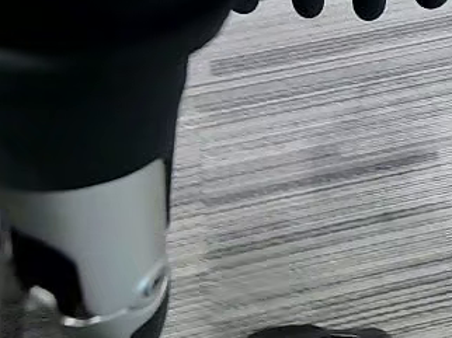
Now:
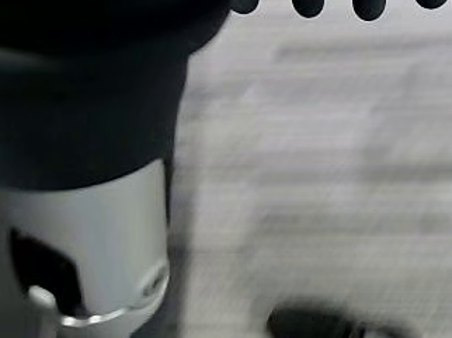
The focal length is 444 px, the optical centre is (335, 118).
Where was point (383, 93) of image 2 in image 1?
[324, 96]
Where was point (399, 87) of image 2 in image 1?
[339, 89]
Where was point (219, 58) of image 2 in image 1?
hidden
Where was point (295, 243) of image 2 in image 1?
[253, 261]
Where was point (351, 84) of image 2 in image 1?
[291, 91]
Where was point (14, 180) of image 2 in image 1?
on the gripper
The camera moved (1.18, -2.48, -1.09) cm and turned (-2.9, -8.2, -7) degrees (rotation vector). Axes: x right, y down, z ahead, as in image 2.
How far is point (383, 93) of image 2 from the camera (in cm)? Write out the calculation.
In image 1: (324, 96)
Lens distortion: small
With the camera's turn undone = (324, 96) rotated by (2.9, 8.2, 7) degrees = (392, 76)
Parallax in y = 76 - 93 = -17 px
Pixels from centre = 76 - 118 = -42 px
Depth = (focal length * move down - pixels from centre * move ahead) / parallax = (444 * (-2.48) - (-42) * (-1.09)) / (-17) = (-1101.12 - 45.78) / (-17) = -1146.9 / (-17) = 67.5 cm
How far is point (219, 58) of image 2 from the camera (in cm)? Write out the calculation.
In image 1: hidden, so can't triangulate
Depth by eye: about 73.0 cm
